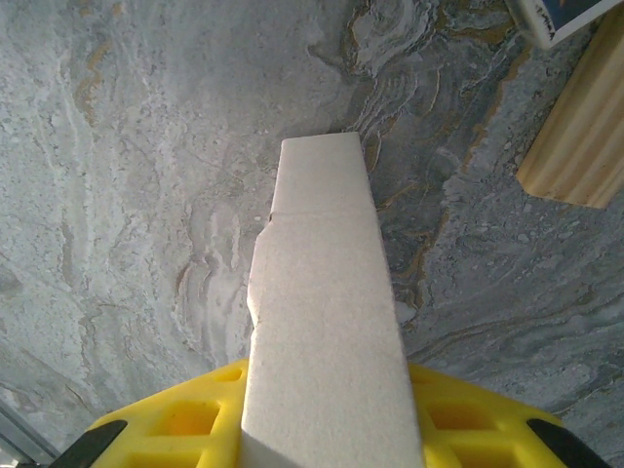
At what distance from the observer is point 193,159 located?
5.99 inches

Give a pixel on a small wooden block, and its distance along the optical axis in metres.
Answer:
(580, 136), 0.120 metres

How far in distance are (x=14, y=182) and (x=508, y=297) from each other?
235 mm

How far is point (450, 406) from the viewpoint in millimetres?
70

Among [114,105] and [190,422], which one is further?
[114,105]

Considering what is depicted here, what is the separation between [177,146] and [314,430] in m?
0.123

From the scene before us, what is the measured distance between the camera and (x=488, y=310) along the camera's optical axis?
0.639ft

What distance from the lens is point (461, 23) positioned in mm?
116

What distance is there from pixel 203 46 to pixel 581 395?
0.284m

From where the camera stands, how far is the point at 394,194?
0.156 meters

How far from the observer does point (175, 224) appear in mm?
174

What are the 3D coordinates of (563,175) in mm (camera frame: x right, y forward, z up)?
(84, 129, 20)

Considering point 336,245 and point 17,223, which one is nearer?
point 336,245

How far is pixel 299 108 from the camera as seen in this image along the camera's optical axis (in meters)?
0.136

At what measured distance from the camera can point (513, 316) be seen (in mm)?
197

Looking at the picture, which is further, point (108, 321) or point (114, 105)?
point (108, 321)

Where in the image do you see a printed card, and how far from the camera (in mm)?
[561, 18], 97 mm

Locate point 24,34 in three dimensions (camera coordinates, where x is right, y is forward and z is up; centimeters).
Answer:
(-9.8, 12.7, 6.7)
